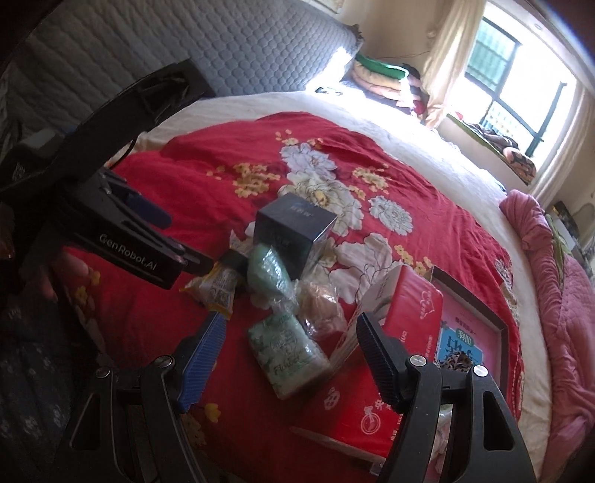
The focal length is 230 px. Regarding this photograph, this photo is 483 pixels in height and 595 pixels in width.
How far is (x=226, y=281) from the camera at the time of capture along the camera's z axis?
9.04 inches

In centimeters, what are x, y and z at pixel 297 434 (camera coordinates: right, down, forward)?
(0.4, 16.3, 16.2)

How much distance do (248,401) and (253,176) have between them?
34.8 centimetres

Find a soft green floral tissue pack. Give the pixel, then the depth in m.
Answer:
[288, 356], 0.186 m

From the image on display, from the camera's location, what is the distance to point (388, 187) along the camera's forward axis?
49.6cm

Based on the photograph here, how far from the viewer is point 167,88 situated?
76 mm

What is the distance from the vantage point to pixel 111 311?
0.627ft

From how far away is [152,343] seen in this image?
0.187 m

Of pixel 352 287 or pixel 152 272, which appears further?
pixel 352 287

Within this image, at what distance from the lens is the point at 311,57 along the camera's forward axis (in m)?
0.913

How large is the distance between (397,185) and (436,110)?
2208 mm

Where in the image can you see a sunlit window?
(521, 86)

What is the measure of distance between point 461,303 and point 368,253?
196 mm

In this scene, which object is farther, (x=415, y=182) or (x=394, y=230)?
(x=415, y=182)

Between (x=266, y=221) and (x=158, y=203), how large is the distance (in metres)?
0.181

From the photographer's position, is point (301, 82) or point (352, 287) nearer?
point (352, 287)

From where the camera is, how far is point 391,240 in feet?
1.198

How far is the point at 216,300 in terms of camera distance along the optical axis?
0.737 ft

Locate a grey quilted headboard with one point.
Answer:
(222, 55)

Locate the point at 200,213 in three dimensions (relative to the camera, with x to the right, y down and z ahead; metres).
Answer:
(-0.132, -0.059, 0.305)
